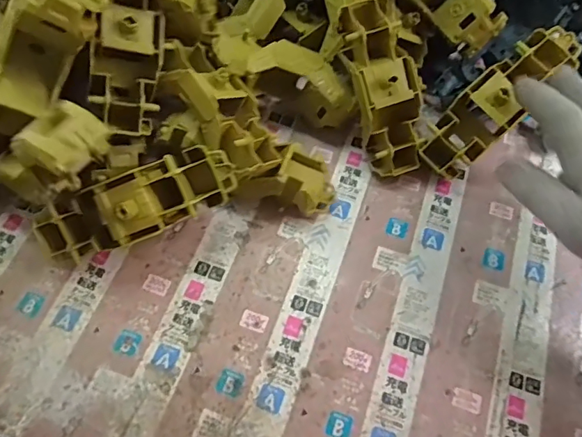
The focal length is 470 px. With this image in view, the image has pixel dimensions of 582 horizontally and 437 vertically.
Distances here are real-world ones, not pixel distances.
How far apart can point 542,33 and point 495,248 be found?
0.211 meters

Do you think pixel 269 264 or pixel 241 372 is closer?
pixel 241 372

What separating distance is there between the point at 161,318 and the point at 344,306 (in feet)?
0.541

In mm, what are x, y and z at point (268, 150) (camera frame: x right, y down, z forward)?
(-21, -62, 433)

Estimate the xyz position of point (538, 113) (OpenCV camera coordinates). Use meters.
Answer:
(0.195, -0.083, 0.374)

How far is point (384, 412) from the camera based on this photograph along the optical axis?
39.1cm

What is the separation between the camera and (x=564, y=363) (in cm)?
41.6

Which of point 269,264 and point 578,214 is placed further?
point 269,264

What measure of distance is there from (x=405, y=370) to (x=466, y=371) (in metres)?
0.053

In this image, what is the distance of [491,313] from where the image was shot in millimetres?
430

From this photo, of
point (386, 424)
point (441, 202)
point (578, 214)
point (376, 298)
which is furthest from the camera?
point (441, 202)

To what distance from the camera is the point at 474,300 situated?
436 millimetres

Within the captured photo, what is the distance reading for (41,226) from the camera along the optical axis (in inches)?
16.16

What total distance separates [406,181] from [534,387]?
8.63 inches

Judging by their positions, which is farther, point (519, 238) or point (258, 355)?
point (519, 238)

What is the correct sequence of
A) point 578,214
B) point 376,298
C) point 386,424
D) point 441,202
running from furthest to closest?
point 441,202 > point 376,298 > point 386,424 > point 578,214

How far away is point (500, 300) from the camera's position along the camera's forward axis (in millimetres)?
436

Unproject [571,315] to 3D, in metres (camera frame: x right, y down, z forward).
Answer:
(0.259, 0.090, 0.437)

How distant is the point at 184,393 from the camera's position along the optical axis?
0.392m

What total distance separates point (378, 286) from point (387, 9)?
273mm

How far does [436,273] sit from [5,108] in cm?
40.1

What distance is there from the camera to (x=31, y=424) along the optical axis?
375 millimetres

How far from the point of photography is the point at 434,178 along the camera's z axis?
0.488 meters
